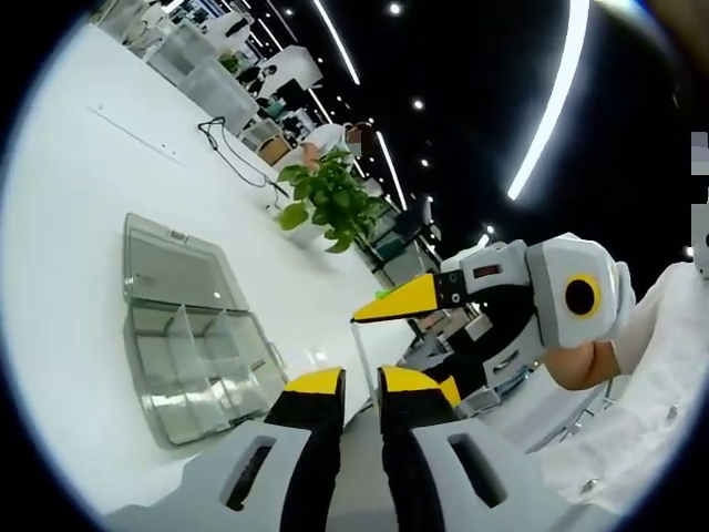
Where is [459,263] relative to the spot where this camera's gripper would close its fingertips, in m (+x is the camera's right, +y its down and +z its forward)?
(0.057, -0.059, 0.017)

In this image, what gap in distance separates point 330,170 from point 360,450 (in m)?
0.71

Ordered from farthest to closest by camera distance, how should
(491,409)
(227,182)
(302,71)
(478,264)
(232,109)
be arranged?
(302,71)
(491,409)
(232,109)
(227,182)
(478,264)

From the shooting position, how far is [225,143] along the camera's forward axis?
69.6 cm

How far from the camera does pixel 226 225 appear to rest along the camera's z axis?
0.41 metres

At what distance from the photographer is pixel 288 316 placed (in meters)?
0.41

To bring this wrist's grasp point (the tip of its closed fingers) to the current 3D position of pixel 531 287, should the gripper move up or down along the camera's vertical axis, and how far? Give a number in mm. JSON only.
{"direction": "up", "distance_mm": 42}

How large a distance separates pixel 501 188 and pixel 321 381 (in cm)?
397.9

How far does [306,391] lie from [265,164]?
126.5cm

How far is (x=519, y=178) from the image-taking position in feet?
6.82

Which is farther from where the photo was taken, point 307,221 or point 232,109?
point 232,109

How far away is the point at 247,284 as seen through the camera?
1.178 feet

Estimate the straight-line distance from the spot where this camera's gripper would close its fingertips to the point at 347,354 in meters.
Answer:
0.42

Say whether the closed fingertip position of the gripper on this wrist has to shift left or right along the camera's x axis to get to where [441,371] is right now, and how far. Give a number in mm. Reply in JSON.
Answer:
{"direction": "right", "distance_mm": 45}

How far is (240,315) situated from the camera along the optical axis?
0.24m

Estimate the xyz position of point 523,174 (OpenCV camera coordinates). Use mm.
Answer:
(1790, -980, 1945)

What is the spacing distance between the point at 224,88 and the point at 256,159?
0.43m

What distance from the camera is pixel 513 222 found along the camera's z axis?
10.818 ft

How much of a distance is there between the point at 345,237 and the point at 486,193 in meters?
3.77

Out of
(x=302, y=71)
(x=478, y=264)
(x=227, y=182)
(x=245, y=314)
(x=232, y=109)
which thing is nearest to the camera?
(x=478, y=264)

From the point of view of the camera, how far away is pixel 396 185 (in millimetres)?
5586

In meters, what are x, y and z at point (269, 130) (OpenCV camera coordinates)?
(-1.103, -1.653, 2.382)

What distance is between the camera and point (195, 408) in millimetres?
140

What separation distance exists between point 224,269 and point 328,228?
49.0cm

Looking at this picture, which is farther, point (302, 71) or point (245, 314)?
point (302, 71)

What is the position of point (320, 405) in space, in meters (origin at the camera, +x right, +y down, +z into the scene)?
(-0.014, 0.051, 0.073)

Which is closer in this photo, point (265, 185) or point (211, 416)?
point (211, 416)
